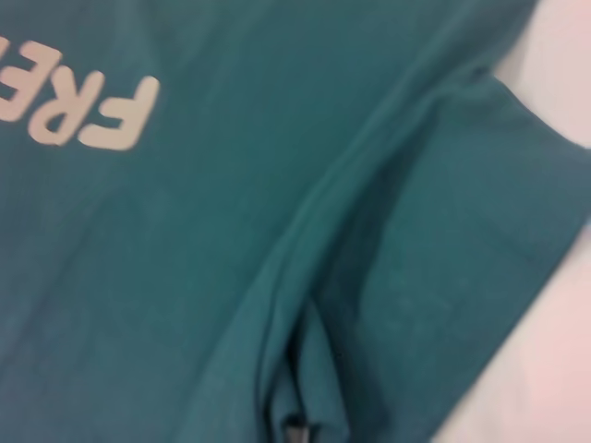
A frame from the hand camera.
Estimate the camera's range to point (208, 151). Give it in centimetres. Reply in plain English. The estimated depth of point (208, 151) from the camera is 29.2 cm.
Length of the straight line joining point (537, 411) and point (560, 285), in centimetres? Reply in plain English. Measured in 3D, the distance from point (537, 411) to point (560, 285) is 5.2 cm.
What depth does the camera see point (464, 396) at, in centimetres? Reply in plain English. In this image, the depth of point (464, 396) is roughly 22.4 cm.
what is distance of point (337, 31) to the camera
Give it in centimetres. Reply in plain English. The distance from the camera to point (337, 31) is 31.0 cm.
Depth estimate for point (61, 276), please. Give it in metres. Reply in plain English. Point (61, 276) is at a depth of 0.278 m.
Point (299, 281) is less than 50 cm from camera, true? yep
